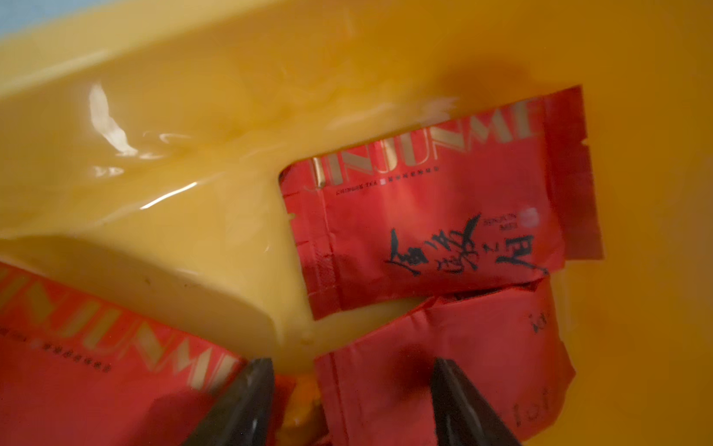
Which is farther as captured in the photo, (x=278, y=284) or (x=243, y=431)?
(x=278, y=284)

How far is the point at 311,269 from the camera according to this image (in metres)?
0.101

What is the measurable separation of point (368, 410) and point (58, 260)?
105 mm

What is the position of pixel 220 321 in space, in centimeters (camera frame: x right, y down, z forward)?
(-4.7, 3.2, 10.2)

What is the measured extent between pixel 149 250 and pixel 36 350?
3.3 centimetres

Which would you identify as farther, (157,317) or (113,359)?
(157,317)

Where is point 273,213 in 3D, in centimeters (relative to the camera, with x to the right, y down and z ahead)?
(-2.9, -0.3, 10.0)

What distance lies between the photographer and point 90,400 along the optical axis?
0.234 ft

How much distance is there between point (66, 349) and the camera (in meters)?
0.071

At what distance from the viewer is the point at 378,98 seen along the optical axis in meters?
0.097

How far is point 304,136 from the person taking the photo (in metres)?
0.097

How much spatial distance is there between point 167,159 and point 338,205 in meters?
0.054

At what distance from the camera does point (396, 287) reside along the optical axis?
0.102 m

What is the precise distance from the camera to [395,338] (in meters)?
0.092

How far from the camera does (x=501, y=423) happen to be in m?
0.069

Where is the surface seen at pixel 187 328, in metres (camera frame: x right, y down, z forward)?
(-0.058, 0.033, 0.101)

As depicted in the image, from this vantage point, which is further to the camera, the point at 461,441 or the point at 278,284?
the point at 278,284

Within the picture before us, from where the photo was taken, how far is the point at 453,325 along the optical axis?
95mm

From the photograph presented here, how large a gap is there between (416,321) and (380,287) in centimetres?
1.6

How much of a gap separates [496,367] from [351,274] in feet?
0.187

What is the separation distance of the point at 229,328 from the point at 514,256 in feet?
0.326
